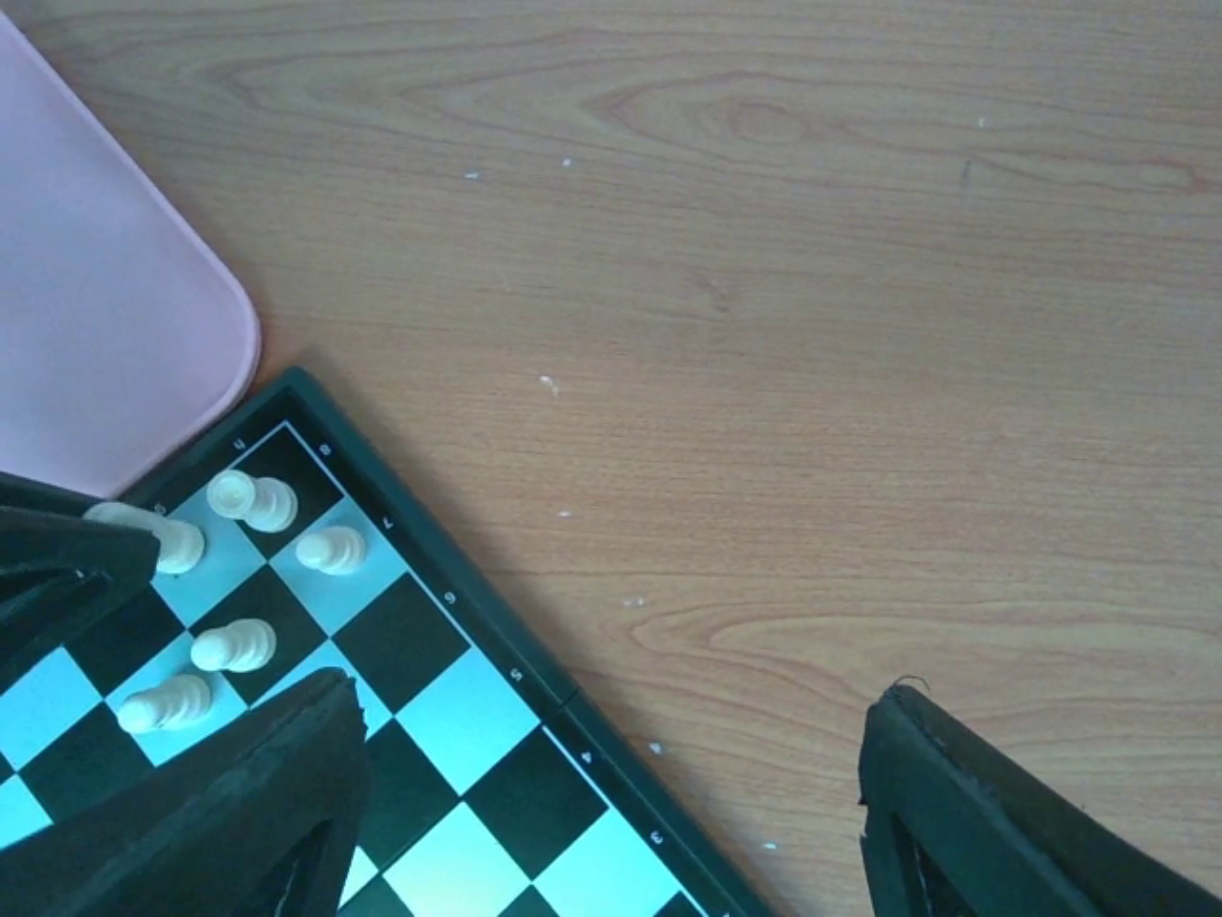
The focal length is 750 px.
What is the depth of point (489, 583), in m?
0.244
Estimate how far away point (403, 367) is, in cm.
26.5
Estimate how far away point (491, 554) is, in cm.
25.5
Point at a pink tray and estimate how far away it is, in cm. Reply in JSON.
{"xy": [128, 329], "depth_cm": 26.2}
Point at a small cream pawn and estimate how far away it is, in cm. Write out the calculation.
Position in the image: (180, 702)
Edges: (122, 727), (209, 688)
Size in pixels = sqrt((209 - 122)^2 + (727 - 688)^2) = 95 px
Real size ≈ 2.6 cm
Distance = focal length * real size / size in pixels = 750 * 2.6 / 95 = 20.5 cm
